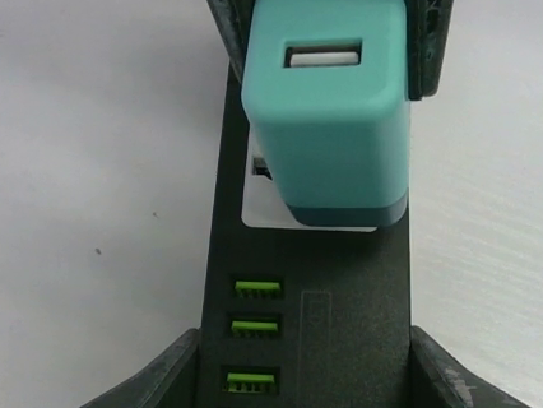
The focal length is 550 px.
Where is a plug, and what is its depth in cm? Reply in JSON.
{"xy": [324, 129], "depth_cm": 8.8}
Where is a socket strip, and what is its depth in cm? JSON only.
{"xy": [338, 347], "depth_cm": 12.4}
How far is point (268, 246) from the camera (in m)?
0.133
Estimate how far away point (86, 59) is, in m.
0.197
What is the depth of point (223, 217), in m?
0.136
